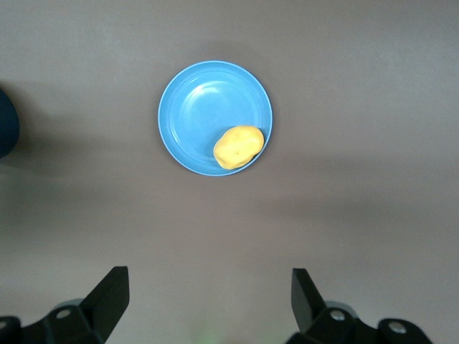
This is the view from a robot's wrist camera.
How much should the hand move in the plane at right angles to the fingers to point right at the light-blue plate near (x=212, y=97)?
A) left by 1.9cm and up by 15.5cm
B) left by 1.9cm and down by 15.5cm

A)

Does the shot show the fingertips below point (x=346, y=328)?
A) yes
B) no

B)

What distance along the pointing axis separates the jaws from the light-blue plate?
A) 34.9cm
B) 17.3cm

A)

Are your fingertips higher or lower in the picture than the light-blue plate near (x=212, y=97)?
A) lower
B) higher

A)

